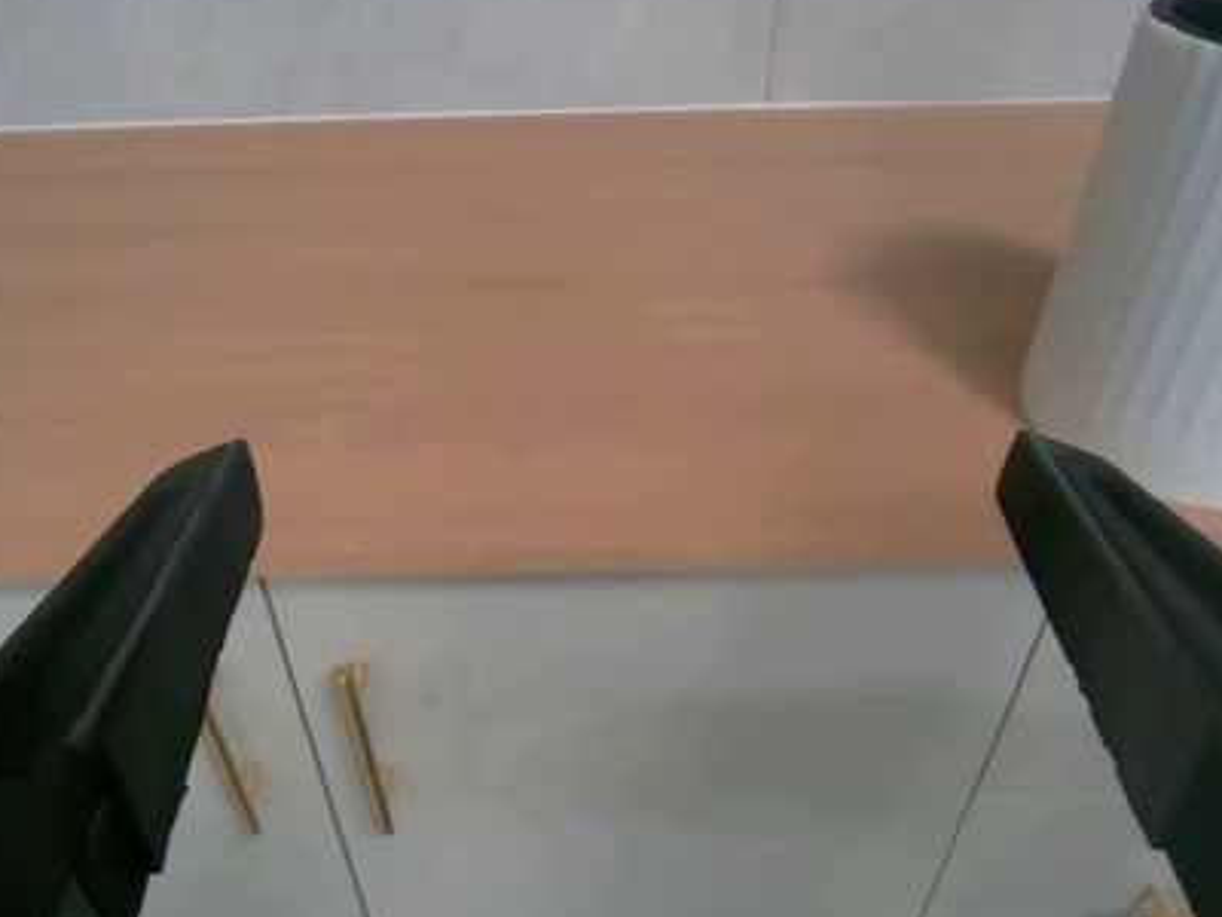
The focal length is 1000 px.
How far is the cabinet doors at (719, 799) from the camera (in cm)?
64.2
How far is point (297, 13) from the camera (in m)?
0.879
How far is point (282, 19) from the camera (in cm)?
88.3
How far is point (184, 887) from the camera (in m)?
0.733
